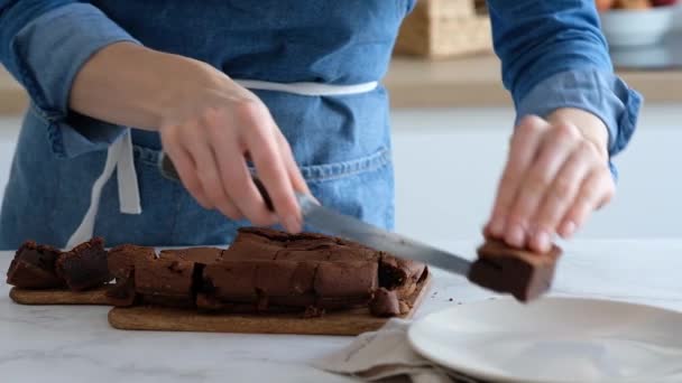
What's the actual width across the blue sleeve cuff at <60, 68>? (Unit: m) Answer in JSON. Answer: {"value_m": 0.12}
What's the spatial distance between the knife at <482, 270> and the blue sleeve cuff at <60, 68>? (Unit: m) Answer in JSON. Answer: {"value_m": 0.48}
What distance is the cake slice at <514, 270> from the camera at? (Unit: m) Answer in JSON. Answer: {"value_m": 1.66}
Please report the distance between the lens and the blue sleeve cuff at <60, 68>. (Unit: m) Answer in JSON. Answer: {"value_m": 1.90}
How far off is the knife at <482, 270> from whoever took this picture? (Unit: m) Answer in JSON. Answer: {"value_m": 1.68}
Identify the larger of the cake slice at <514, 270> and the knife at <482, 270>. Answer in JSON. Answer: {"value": "knife"}
